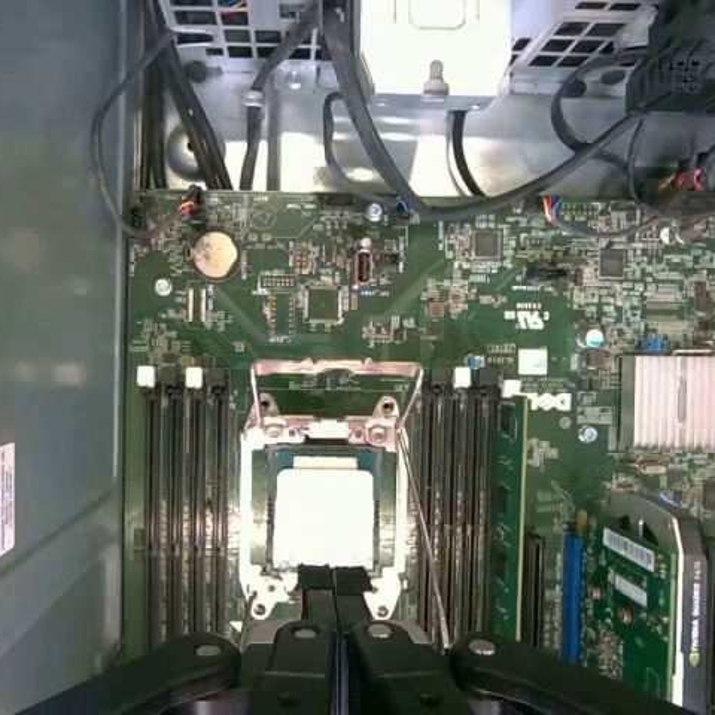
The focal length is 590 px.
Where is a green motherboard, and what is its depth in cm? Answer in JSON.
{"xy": [501, 358], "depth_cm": 27.1}
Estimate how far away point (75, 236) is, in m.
0.210
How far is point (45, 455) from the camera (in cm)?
18.8
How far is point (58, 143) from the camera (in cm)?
19.3
